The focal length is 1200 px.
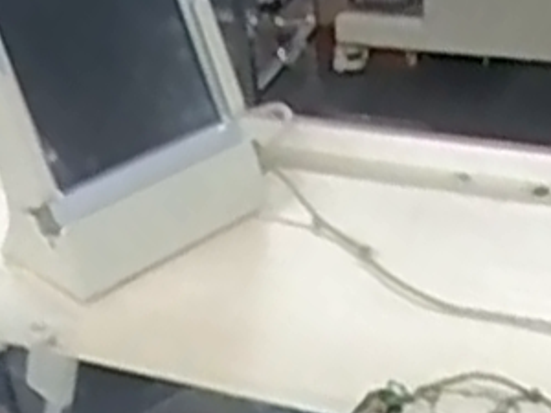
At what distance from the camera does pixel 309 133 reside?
2.776ft

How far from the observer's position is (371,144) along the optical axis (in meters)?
0.837

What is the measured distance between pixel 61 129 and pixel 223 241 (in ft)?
0.455

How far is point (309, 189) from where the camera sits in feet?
2.596

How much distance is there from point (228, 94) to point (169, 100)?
1.66 inches

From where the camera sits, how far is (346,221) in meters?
0.759

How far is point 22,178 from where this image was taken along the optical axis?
697 millimetres

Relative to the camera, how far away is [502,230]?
737 millimetres

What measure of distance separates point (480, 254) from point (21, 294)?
0.276m

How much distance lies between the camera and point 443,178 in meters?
0.819

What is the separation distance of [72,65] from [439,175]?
265 mm

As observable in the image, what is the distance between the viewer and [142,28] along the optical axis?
0.737 m

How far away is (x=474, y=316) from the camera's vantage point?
2.214 feet

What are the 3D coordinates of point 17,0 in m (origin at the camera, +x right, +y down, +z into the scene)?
(-0.146, -0.116, 0.678)

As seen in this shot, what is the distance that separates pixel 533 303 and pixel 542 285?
1.7 cm

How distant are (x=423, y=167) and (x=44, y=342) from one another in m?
0.295

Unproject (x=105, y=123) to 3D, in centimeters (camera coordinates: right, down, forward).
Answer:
(-10.1, -4.9, 71.4)

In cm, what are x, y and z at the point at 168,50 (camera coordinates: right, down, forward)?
(-6.7, -9.7, 74.9)
